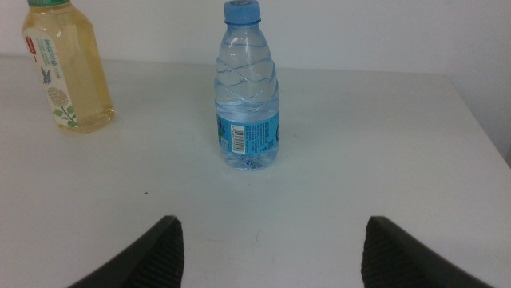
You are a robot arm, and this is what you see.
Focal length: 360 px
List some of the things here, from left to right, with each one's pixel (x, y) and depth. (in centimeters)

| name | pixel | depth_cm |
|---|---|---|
| yellow juice bottle | [60, 39] | 39.1 |
| clear plastic water bottle | [247, 86] | 33.3 |

